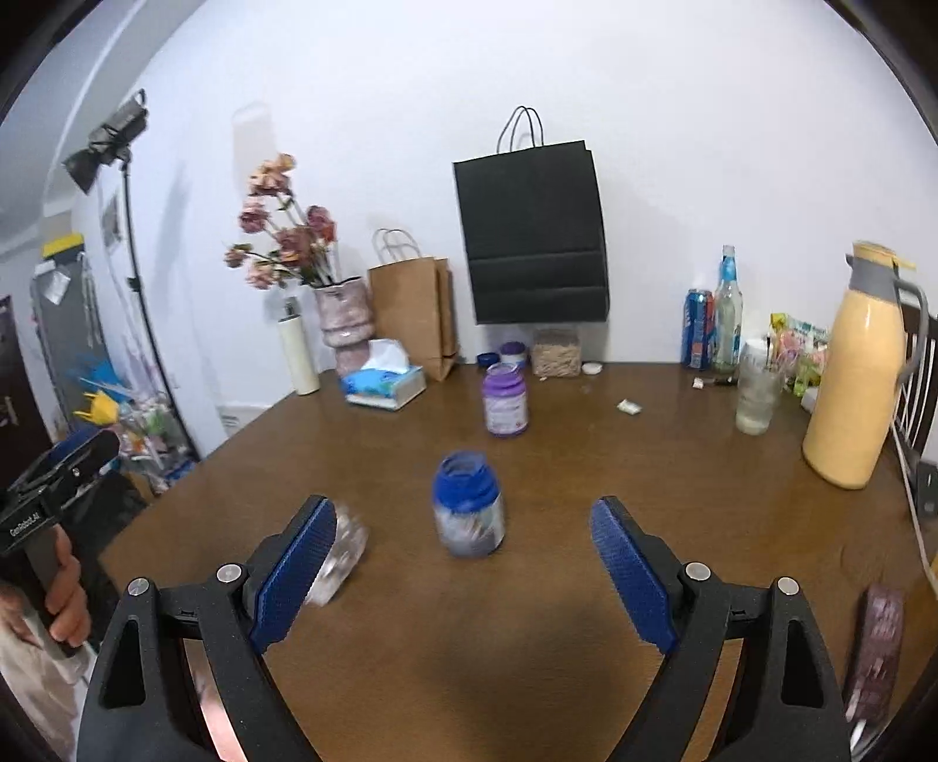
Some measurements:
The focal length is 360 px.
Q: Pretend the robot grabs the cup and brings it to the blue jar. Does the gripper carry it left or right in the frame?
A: left
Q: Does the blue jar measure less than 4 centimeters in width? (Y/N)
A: N
